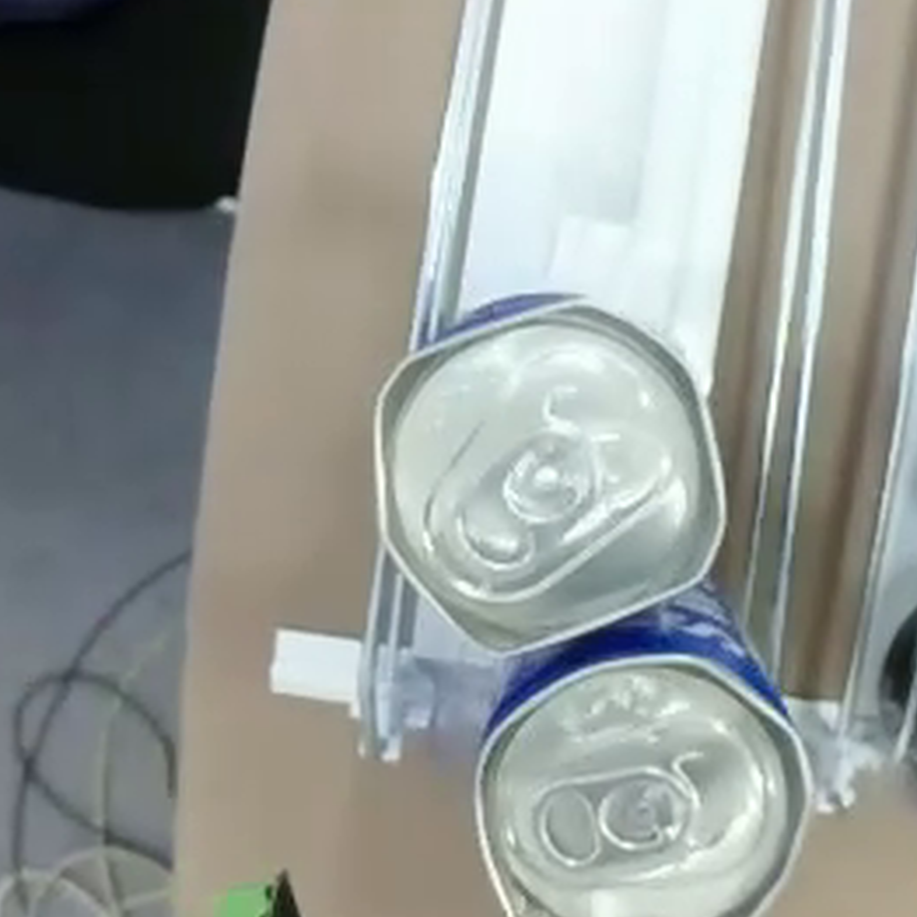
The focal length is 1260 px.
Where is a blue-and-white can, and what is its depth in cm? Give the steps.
Pixel: (642, 778)
Edge pixels: (486, 854), (795, 732)
Span in the image = √((795 - 486)² + (854 - 732)²) = 332 px
True span ≈ 5.0 cm
Depth = focal length × true span / span in the image = 1260 × 5.0 / 332 = 19.0 cm
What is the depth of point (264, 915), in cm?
12.4
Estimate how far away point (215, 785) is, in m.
0.33
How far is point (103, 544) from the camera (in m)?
1.26
